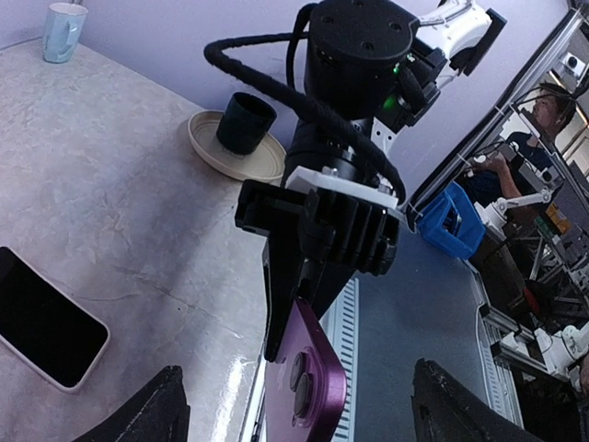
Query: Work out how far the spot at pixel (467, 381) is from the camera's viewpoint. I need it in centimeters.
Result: ~46.9 centimeters
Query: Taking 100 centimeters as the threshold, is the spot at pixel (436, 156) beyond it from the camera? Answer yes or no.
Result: no
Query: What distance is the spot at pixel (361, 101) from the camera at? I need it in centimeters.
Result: ~18.0 centimeters
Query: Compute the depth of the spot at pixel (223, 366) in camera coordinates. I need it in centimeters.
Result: ~29.6 centimeters
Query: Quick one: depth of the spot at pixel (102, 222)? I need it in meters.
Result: ~0.330 meters
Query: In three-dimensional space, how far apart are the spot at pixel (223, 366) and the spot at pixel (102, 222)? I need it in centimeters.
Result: ~21.0 centimeters
